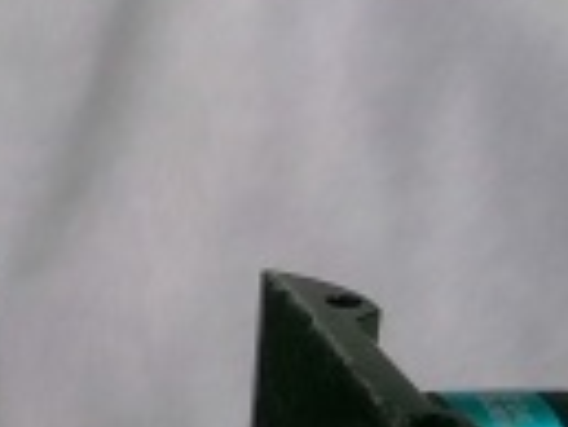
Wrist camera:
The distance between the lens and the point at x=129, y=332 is 7.5in.
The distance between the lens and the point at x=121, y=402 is 7.1in.
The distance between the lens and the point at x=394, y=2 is 10.4in.
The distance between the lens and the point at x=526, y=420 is 3.5in.
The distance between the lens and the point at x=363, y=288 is 8.0in.
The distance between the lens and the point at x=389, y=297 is 8.0in.
